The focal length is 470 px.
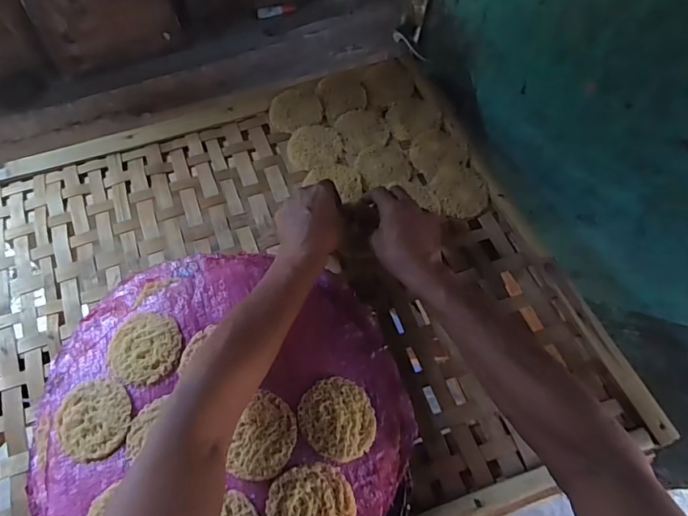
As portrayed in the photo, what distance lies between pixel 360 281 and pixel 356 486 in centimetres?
23.7

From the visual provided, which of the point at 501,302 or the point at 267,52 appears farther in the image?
the point at 267,52

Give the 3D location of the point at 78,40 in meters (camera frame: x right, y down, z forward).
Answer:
(-0.481, -0.393, 0.825)

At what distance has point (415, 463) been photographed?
1.627 feet

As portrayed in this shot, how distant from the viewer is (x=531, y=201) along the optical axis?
0.751m

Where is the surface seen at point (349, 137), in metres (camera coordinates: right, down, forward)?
(0.007, -0.171, 0.677)

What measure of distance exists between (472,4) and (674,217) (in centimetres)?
36.1

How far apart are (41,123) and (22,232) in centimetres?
36.0

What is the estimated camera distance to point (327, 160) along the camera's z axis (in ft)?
2.171

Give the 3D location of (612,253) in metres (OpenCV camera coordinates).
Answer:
(0.367, -0.006, 0.676)

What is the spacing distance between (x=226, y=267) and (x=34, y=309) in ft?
0.831

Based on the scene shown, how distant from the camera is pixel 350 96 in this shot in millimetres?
710

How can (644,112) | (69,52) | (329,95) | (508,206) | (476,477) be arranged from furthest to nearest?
(69,52) > (329,95) > (508,206) > (644,112) > (476,477)

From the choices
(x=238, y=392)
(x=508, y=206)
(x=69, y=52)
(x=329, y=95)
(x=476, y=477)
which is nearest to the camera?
(x=238, y=392)

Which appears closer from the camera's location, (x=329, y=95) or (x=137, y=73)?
(x=329, y=95)

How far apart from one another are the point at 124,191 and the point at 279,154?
222 millimetres

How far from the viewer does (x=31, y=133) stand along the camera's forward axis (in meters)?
0.852

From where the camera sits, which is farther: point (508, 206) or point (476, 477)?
point (508, 206)

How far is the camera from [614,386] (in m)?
0.534

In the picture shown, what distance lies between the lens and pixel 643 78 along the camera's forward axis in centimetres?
52.1

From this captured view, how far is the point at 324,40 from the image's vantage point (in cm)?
96.4

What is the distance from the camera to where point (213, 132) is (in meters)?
0.684
